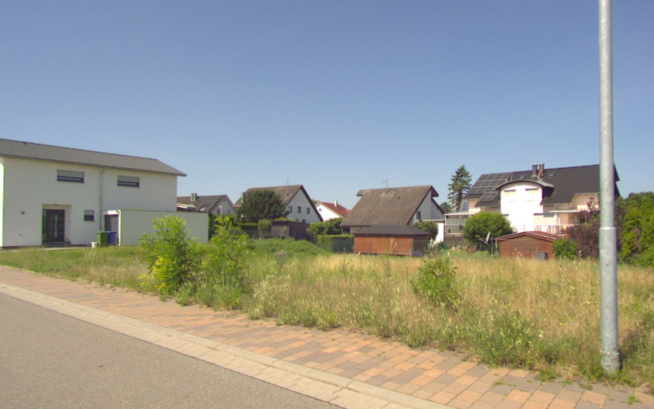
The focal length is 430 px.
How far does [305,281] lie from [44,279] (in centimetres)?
864

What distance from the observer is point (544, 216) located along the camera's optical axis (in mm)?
48641

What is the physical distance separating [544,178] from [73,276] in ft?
175

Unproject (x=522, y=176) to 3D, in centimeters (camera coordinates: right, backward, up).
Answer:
(2549, -5588, 349)

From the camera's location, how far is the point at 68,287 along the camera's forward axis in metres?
10.6

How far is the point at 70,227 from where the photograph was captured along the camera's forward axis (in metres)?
29.6

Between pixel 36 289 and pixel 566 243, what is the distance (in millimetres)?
29389

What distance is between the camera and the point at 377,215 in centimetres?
6444

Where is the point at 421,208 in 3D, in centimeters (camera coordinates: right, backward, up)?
(1373, -6252, -63)

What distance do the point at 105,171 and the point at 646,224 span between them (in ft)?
119

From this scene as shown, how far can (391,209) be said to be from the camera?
212 feet

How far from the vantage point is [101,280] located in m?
11.3

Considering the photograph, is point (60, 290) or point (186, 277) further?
point (60, 290)

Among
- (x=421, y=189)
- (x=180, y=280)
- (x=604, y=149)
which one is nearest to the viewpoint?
(x=604, y=149)

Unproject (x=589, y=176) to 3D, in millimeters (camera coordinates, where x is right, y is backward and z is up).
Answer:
(30226, -49457, 3087)

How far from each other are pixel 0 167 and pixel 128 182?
7924 millimetres

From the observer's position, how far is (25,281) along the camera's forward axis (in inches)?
477

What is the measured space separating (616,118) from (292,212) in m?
76.6

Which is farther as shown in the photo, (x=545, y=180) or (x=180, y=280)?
(x=545, y=180)

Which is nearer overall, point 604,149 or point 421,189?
point 604,149

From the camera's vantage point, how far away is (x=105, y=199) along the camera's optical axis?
31.4 meters

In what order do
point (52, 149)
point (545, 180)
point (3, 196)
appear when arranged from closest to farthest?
1. point (3, 196)
2. point (52, 149)
3. point (545, 180)

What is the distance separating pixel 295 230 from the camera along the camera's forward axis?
1674 inches
